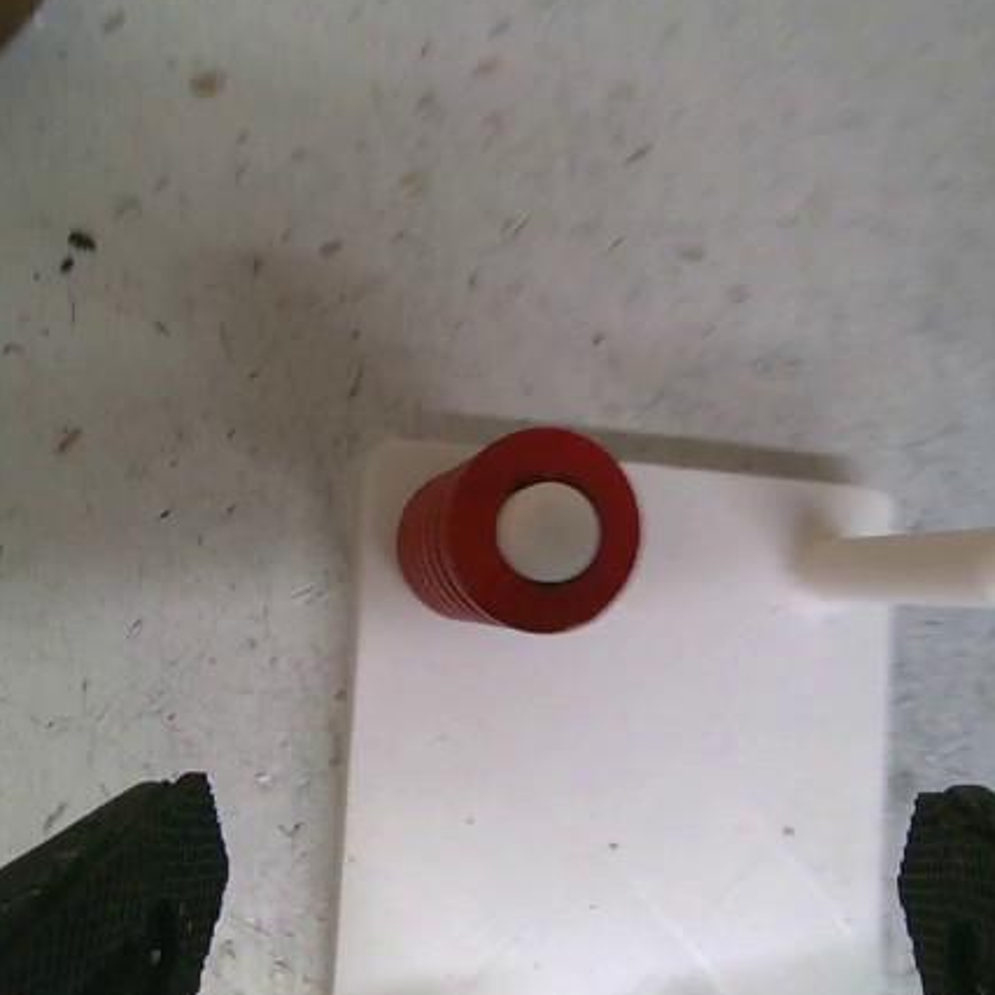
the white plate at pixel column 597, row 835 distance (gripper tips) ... 0.093 metres
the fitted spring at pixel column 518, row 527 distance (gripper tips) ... 0.044 metres
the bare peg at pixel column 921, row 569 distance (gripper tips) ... 0.096 metres
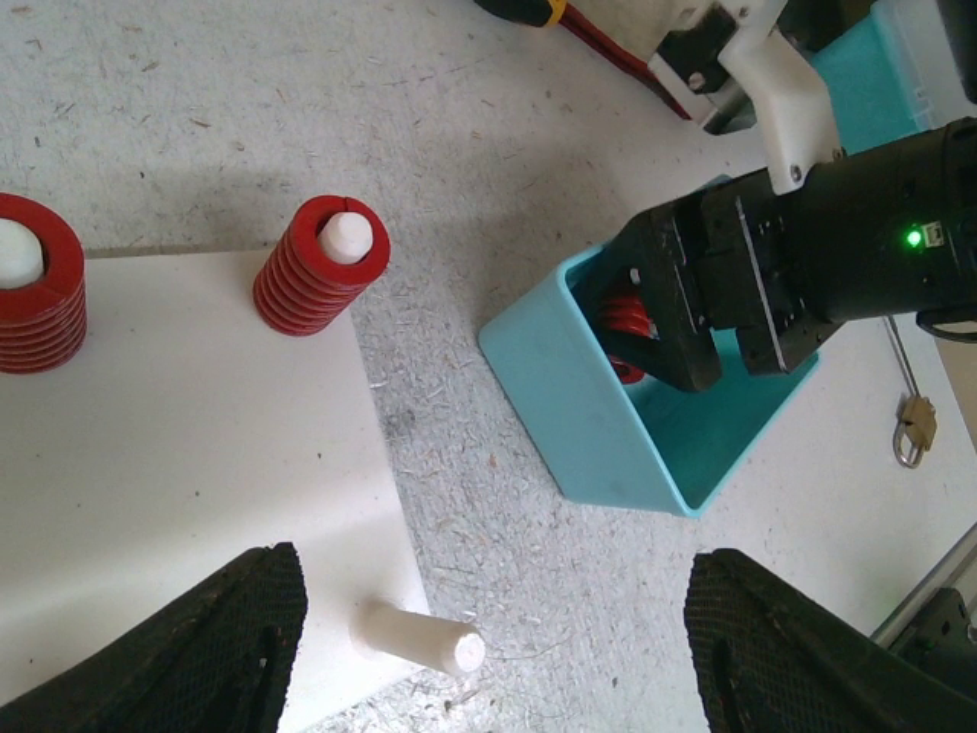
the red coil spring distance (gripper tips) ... 0.164 metres
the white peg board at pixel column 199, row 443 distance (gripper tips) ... 0.132 metres
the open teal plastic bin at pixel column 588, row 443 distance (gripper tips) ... 0.155 metres
